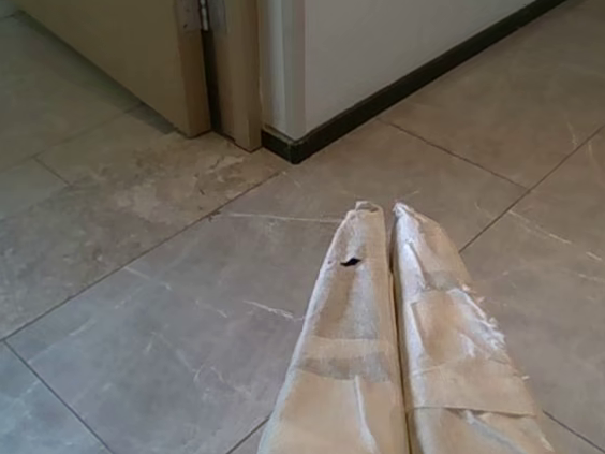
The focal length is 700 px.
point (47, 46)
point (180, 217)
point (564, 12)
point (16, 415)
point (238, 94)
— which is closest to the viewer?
point (16, 415)

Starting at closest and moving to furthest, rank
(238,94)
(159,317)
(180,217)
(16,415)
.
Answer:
(16,415) → (159,317) → (180,217) → (238,94)

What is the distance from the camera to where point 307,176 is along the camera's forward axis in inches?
51.11

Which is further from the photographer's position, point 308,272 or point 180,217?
point 180,217

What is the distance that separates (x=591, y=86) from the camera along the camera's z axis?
5.129 ft

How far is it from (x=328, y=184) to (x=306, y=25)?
0.914 ft

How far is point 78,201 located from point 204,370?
18.21 inches

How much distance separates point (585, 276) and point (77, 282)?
2.611 ft

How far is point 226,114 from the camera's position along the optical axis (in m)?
1.355

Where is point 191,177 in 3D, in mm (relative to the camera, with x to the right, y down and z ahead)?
(-205, -89, 1294)

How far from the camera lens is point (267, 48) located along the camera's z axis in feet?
4.004

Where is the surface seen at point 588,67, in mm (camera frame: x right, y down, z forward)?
(665, -372, 1627)

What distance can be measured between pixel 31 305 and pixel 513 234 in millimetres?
778

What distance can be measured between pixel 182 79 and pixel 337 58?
28.8 centimetres

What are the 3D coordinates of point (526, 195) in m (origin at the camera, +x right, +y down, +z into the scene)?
(0.401, -0.055, 1.249)

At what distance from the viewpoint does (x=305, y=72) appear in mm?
1243

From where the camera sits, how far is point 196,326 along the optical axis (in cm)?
101.1

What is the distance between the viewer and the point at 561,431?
86.6 centimetres

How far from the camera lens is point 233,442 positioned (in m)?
0.863

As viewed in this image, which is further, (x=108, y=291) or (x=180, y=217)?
(x=180, y=217)

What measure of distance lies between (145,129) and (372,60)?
47.5 centimetres

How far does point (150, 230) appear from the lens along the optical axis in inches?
46.49
